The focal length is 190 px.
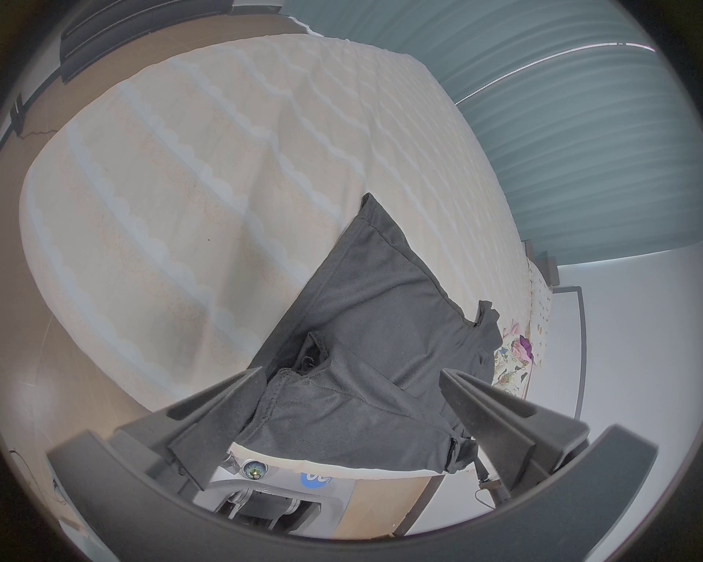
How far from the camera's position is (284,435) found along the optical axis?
0.144 meters

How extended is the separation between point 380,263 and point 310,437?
8.14 inches

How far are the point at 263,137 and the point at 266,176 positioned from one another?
0.177 ft

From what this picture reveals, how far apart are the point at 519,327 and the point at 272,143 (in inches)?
39.47

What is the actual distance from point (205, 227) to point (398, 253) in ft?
0.704

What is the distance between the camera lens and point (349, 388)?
7.30 inches

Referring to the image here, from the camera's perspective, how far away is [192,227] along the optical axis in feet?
0.411

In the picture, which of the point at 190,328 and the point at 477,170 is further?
the point at 477,170

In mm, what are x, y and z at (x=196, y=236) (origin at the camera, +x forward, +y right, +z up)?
(127, -126, 37)

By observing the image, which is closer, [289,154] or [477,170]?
[289,154]

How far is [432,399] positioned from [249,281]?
1.045 ft

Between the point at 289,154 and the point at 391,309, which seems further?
the point at 391,309

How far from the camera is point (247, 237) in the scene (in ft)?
0.496

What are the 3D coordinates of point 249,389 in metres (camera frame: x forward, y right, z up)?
(0.074, -0.046, -0.050)

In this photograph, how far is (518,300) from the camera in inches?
30.40

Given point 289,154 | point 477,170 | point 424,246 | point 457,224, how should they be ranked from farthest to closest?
point 477,170 → point 457,224 → point 424,246 → point 289,154

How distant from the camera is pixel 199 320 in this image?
123 millimetres

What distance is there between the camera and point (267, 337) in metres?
0.153

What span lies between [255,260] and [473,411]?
17.8cm

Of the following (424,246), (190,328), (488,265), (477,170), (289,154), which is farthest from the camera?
(477,170)

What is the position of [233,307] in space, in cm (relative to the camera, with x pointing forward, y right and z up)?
(13.9, -9.5, -2.2)

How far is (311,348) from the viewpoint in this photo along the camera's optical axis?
17.0 centimetres

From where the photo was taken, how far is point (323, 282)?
184mm
